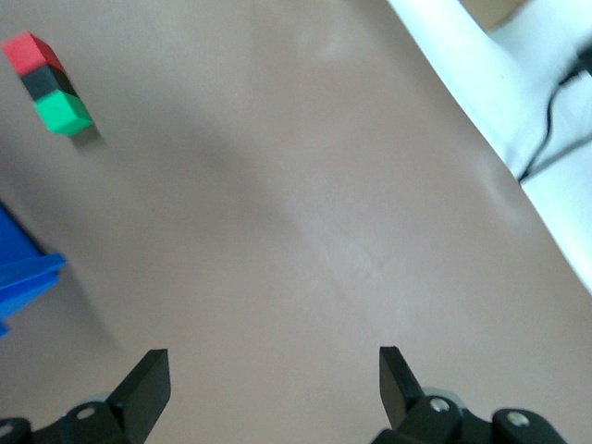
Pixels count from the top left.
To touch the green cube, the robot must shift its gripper 255 mm left, 158 mm up and 262 mm forward.
